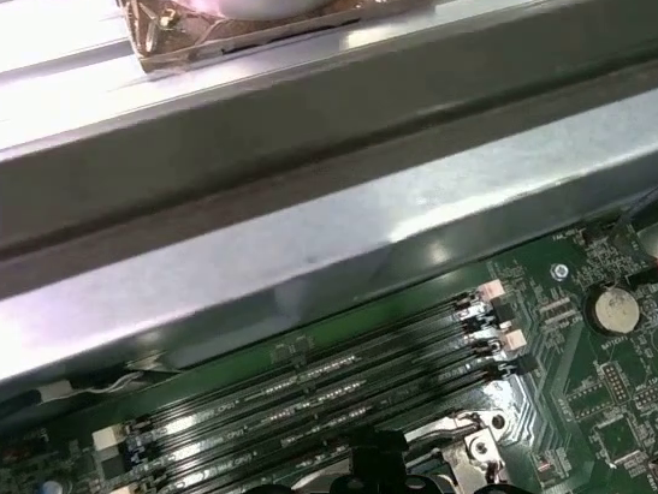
depth at the point at column 559, row 480 ... 18.3 cm.
Euclidean the point at column 247, row 482–the point at column 292, row 24 ... 21.4 cm.
sensor-to-point at column 123, row 234 distance ... 4.4 cm.
